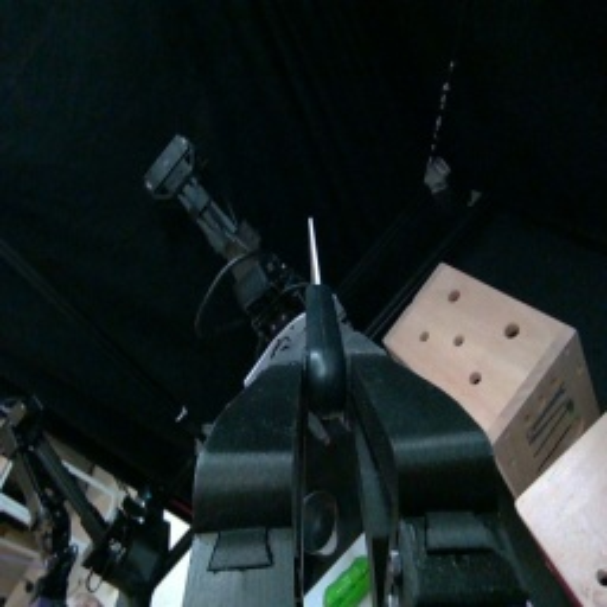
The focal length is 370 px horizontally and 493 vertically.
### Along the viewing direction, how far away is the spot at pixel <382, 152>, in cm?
84 centimeters

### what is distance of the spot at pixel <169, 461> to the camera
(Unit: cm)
94 centimeters

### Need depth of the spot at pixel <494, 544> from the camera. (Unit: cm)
7 centimeters

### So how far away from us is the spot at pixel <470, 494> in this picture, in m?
0.07 meters

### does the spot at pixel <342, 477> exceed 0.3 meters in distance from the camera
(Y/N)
Y

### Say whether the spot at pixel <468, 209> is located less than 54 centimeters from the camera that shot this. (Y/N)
N

